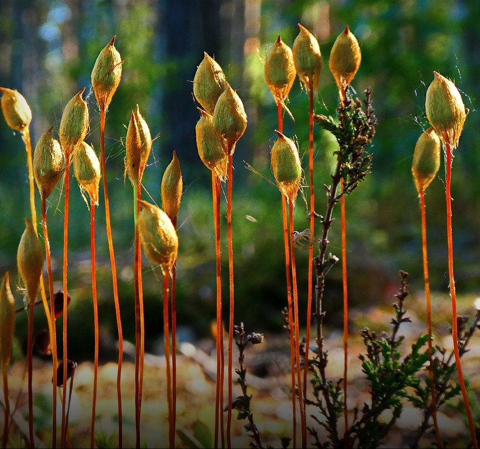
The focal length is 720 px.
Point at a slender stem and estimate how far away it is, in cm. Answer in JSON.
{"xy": [312, 234], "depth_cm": 9.2}
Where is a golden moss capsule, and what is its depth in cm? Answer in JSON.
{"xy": [30, 260], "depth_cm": 8.3}
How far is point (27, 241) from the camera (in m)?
0.083
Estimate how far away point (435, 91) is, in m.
0.084
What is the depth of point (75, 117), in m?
0.085
